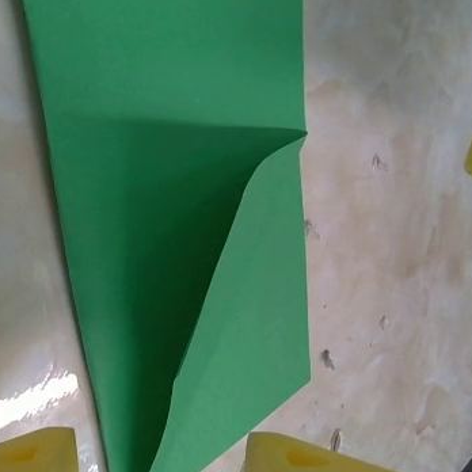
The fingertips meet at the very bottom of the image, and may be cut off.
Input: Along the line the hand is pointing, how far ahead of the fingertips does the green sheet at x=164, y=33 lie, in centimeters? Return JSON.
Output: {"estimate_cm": 6.7}
